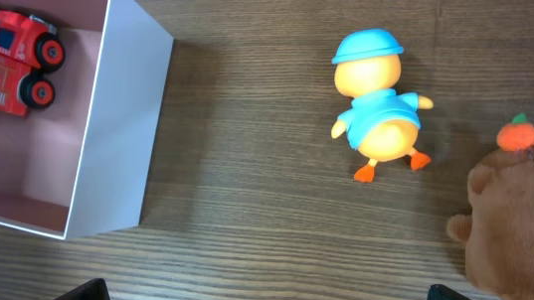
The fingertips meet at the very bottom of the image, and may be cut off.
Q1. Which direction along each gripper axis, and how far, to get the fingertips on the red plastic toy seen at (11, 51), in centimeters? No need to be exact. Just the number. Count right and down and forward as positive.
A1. (-24, -6, 24)

